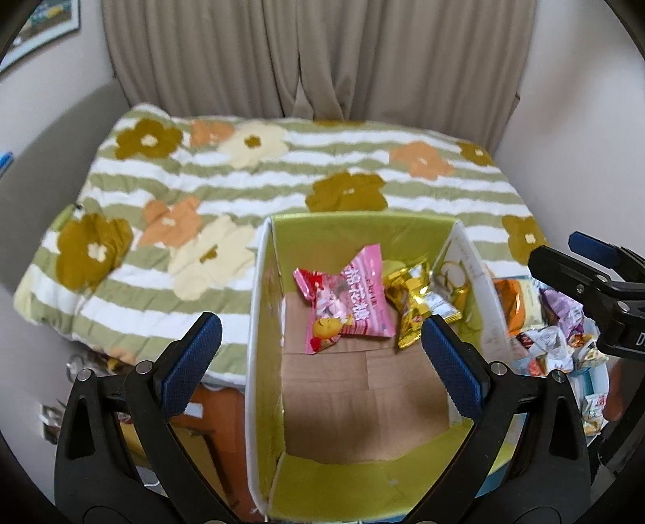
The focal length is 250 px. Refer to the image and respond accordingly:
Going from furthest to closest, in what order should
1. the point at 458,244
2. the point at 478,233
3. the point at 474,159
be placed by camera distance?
the point at 474,159 → the point at 478,233 → the point at 458,244

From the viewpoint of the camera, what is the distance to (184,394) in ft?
0.23

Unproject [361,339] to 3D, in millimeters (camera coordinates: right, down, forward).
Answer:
(51, 121, 309)

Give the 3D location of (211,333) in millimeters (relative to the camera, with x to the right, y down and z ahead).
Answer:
(-49, 38, 98)

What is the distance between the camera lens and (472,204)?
0.79 m

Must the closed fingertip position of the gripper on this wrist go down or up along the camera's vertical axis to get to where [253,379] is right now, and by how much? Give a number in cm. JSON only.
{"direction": "down", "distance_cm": 6.8}

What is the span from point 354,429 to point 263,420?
135 mm

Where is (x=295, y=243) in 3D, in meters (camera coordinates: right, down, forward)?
(-0.032, -0.005, 0.297)

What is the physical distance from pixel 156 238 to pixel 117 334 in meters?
0.29

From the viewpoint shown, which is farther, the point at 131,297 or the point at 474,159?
the point at 474,159

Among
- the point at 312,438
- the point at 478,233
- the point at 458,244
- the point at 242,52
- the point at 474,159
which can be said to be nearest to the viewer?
the point at 312,438

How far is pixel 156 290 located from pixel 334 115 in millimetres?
1054

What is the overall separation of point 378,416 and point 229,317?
36.5 centimetres

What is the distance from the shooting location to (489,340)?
0.22 meters

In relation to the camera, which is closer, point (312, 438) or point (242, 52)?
point (312, 438)

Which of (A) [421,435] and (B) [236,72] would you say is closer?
(A) [421,435]

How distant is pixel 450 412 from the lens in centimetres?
24.6

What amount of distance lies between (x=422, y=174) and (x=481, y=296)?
726mm

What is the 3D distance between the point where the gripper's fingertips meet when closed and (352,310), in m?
0.15

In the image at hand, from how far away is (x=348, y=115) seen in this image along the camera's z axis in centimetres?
113.8

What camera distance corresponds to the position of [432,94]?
1030 millimetres

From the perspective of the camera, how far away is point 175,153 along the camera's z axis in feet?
2.54

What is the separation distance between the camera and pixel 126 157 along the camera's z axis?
64.7 centimetres

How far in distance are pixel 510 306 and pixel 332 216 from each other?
0.33m

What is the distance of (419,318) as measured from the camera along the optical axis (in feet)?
0.92

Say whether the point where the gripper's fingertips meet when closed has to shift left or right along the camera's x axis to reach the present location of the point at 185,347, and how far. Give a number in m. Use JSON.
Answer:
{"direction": "left", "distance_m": 0.052}

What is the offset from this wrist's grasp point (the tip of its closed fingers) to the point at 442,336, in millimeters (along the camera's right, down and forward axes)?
(49, 1, -42)
